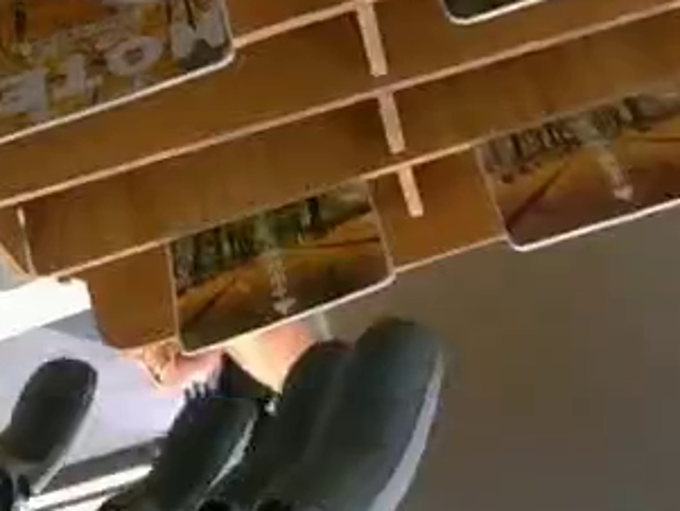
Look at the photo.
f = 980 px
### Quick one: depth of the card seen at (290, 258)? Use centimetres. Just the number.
24

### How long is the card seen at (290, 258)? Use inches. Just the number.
2

